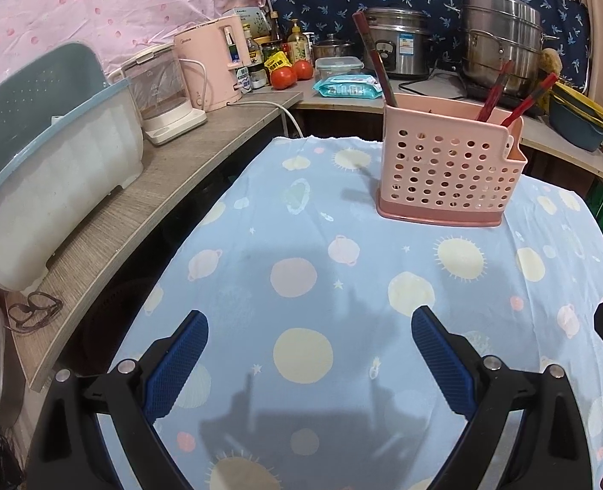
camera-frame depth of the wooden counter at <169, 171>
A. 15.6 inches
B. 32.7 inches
A.
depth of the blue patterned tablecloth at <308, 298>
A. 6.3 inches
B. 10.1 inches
B.
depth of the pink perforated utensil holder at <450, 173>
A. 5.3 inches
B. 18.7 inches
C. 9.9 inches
C.
